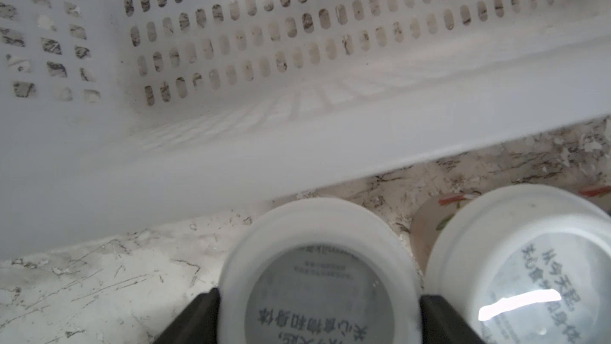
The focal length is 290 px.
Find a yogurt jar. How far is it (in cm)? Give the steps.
Pixel: (320, 333)
Opposite edges: (221, 297), (419, 297)
Size in pixels = 419 - 221 = 198 px
Actual size ≈ 6.0 cm
Depth = focal length * actual size / size in pixels = 290 * 6.0 / 198 = 8.8 cm
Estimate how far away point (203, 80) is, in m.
0.16
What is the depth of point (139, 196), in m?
0.06
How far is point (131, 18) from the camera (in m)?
0.16
